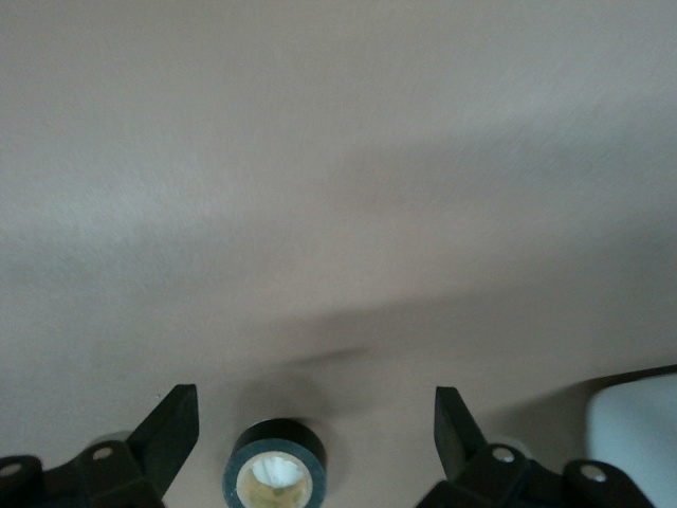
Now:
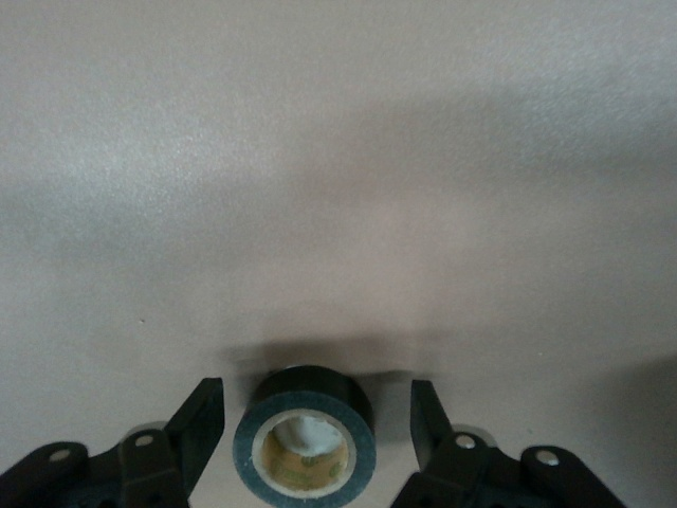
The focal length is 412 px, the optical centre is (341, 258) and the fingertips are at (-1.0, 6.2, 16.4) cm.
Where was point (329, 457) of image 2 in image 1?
[293, 488]
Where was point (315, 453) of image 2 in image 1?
[283, 485]
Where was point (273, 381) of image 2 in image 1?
[253, 431]
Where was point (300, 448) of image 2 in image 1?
[272, 481]
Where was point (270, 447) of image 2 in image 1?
[249, 481]
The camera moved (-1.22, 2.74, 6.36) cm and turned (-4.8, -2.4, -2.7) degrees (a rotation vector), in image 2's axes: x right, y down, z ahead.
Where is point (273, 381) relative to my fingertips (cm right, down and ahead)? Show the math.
Same point in image 1: (253, 431)
Lens distortion: small, but there's too little parallax to triangulate reliably
Estimated depth ≈ 14.5 cm
Right of the camera = (x − centre x) × depth / focal length = (273 − 341) × 14.5 / 412 = -2.4 cm
Down from the camera = (y − centre y) × depth / focal length = (381 − 258) × 14.5 / 412 = 4.3 cm
Offset = (right, down, depth) − fingertips = (-2.4, 4.3, 14.5) − (-1.0, 6.2, 16.4) = (-1.4, -1.9, -1.9) cm
Between the fingers? no
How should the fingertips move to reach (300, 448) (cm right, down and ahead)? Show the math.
Same point in image 1: (272, 481)
Lens distortion: small, but there's too little parallax to triangulate reliably
Estimated depth ≈ 15.7 cm
Right of the camera = (x − centre x) × depth / focal length = (300 − 341) × 15.7 / 412 = -1.6 cm
Down from the camera = (y − centre y) × depth / focal length = (448 − 258) × 15.7 / 412 = 7.2 cm
Offset = (right, down, depth) − fingertips = (-1.6, 7.2, 15.7) − (-1.0, 6.2, 16.4) = (-0.6, 1.0, -0.7) cm
Between the fingers? yes
